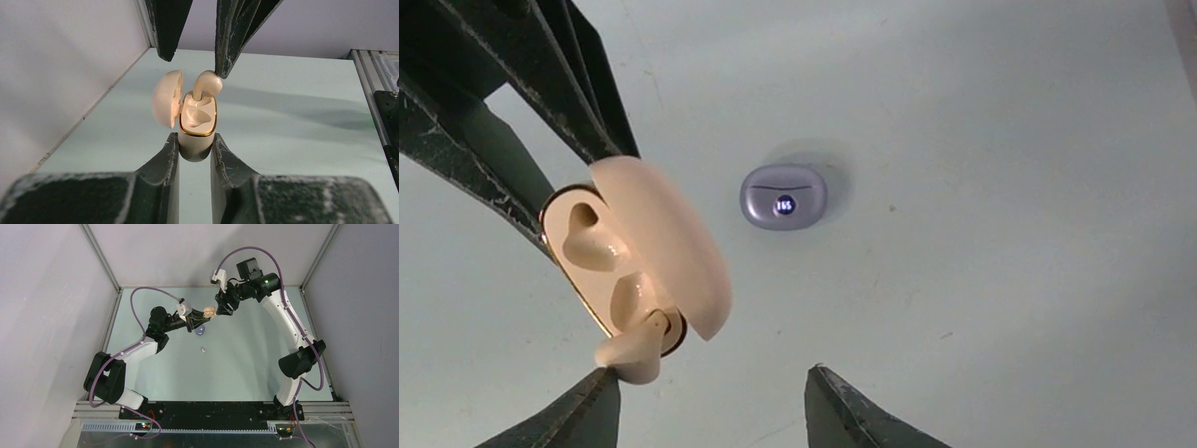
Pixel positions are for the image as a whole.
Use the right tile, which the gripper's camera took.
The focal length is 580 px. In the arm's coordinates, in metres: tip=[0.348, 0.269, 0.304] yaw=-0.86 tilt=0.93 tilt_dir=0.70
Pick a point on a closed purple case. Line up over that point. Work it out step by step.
Closed purple case: at (784, 199)
Spot straight below the gripper: (706, 351)
Gap right in the picture ≈ 0.055 m
Gap up in the picture ≈ 0.111 m
Picture right, in the arm's axes = (cos(yaw), sin(yaw)) = (cos(-0.86), sin(-0.86)) = (0.652, -0.758)
Picture up, in the arm's axes = (-sin(yaw), cos(yaw)) = (0.758, 0.652)
Move = gap right × picture right + gap up × picture up = 0.055 × (0.652, -0.758) + 0.111 × (0.758, 0.652) = (0.120, 0.031) m
Goal = tip + move = (0.348, 0.269) + (0.120, 0.031) = (0.468, 0.300) m
Length of the move = √(0.120² + 0.031²) = 0.124 m
Lined up to begin with (within 0.02 m)? 0.124 ≥ 0.02, so no
